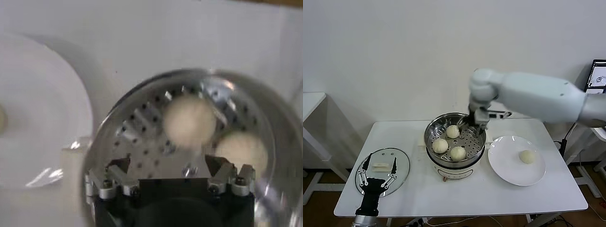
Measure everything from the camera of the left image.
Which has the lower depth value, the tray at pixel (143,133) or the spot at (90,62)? The tray at pixel (143,133)
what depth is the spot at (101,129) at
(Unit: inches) 9.2 in
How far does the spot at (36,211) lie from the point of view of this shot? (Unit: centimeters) 49.6 cm
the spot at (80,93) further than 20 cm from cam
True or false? True
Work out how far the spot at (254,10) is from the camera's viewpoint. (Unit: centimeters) 40.8 cm
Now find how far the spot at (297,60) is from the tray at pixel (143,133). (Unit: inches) 15.2 in
